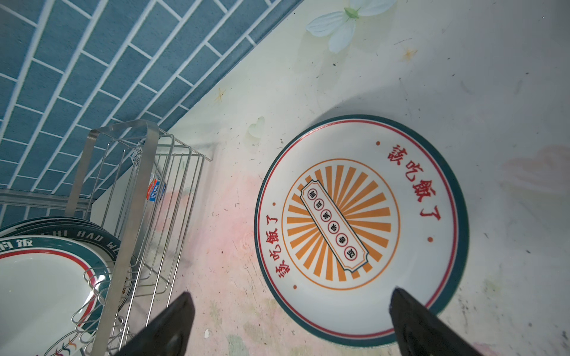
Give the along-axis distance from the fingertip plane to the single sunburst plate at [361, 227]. approximately 0.078 metres
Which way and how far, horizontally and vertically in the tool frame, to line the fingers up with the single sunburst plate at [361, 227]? 0.063 metres right, then 0.021 metres down
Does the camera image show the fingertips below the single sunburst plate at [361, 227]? yes
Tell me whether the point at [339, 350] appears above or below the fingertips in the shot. below
